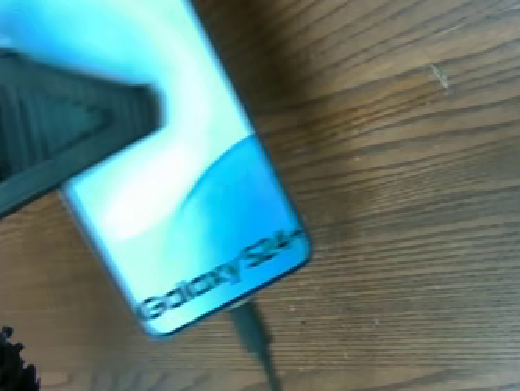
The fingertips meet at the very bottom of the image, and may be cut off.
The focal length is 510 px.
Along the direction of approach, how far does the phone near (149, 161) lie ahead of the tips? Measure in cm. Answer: The gripper's remaining advance to be level with the phone near (149, 161) is 10.8 cm.
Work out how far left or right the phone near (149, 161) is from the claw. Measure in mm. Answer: In the left-right direction, the phone near (149, 161) is displaced from the claw by 55 mm left.
